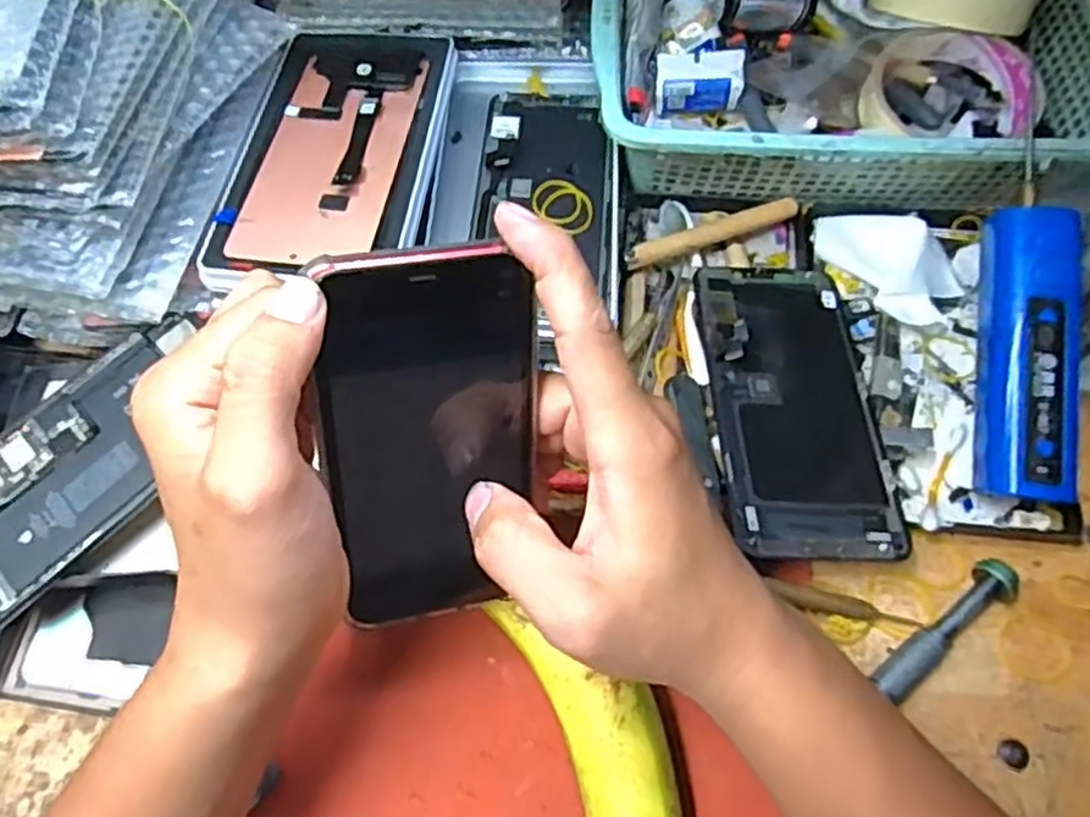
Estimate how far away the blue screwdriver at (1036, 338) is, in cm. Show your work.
Edge pixels: (1034, 203), (1024, 502)
Physical size across the line of sight ≈ 13.6 cm
Apparent size = √((1034 − 1024)² + (502 − 203)²) = 299 px
Focal length ≈ 800 px
Distance = focal length × physical size ÷ apparent size = 800 × 13.6 ÷ 299 = 36.4 cm
